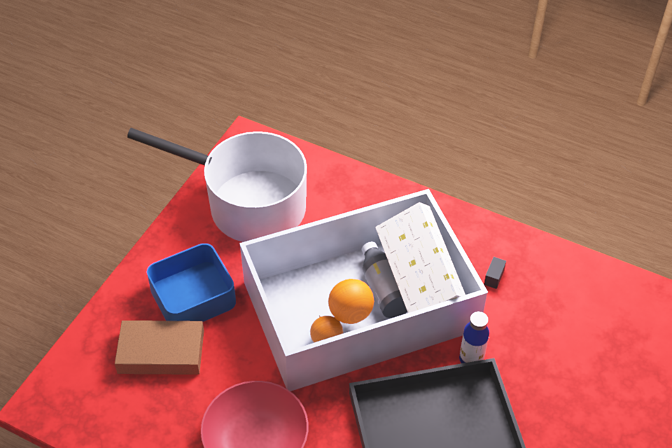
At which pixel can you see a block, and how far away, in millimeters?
(495, 272), 2025 millimeters

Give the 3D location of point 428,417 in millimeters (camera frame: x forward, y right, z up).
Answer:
(1858, 161, -340)

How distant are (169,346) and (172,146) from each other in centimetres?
41.8

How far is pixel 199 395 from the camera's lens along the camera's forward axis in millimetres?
1887

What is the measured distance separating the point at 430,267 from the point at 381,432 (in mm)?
305

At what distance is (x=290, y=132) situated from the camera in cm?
320.3

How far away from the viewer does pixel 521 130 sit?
3.215m

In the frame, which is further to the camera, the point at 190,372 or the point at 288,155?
the point at 288,155

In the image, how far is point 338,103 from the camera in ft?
10.777

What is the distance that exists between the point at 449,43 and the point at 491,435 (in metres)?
1.889

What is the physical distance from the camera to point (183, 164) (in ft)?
10.227

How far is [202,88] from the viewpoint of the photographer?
3323 millimetres

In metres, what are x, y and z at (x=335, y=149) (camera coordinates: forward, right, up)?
(3.160, -0.001, 0.222)

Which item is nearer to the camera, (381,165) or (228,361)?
(228,361)

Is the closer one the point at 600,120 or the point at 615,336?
the point at 615,336

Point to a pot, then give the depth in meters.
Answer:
[248, 182], 2.203 meters

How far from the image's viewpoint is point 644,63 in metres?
3.409

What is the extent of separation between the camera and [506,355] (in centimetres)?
194.3

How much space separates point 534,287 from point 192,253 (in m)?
0.661
